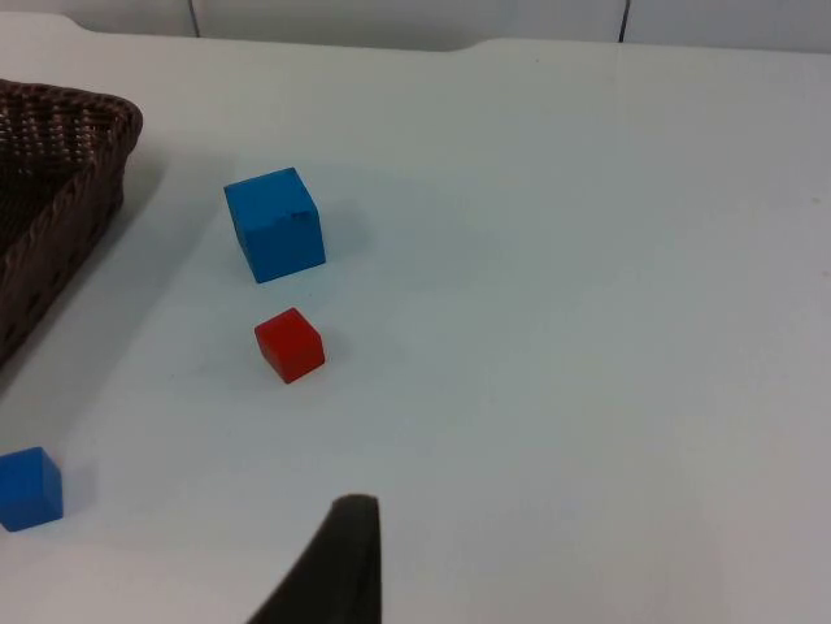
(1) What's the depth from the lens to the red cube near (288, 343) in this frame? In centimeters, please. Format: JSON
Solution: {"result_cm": 46.4}
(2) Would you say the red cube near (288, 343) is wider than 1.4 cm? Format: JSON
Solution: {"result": true}
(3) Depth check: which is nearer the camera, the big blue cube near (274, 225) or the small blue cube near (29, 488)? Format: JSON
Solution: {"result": "small blue cube"}
